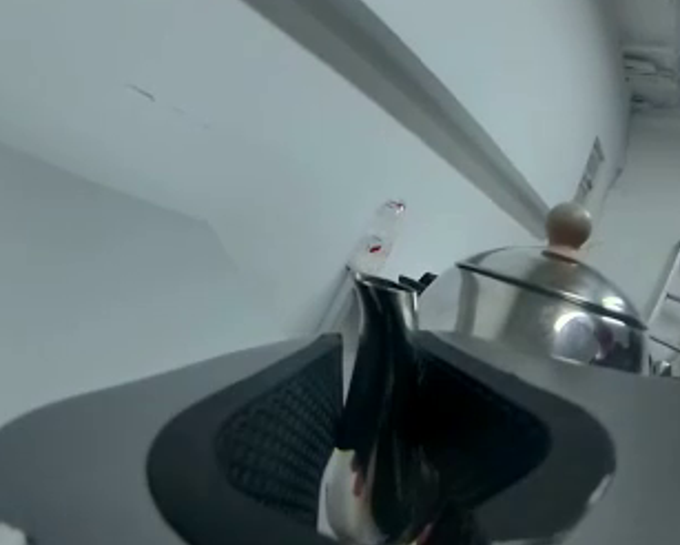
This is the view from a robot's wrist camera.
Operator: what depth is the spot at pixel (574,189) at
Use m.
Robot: 1.846
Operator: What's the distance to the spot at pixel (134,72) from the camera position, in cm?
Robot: 59.8
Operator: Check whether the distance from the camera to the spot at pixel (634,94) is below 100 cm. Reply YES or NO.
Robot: NO
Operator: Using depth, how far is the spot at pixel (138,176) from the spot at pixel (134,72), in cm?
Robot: 24.1
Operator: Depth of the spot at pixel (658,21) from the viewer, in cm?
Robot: 114.4
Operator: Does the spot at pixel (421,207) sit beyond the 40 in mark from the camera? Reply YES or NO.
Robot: YES
